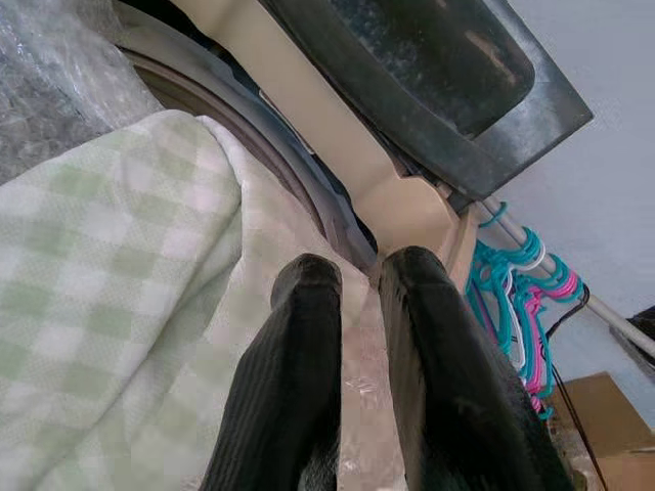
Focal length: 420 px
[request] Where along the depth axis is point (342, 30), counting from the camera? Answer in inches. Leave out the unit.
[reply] 15.7
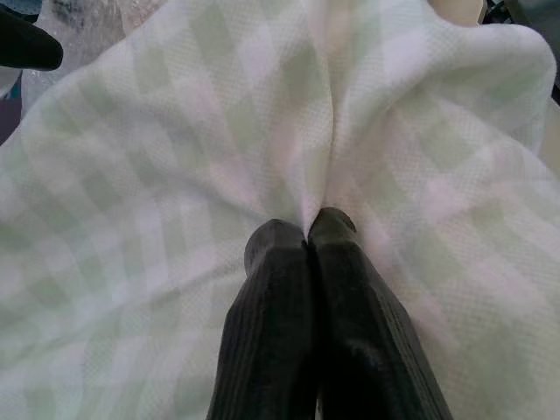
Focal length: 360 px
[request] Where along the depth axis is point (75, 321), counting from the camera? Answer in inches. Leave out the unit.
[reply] 4.6
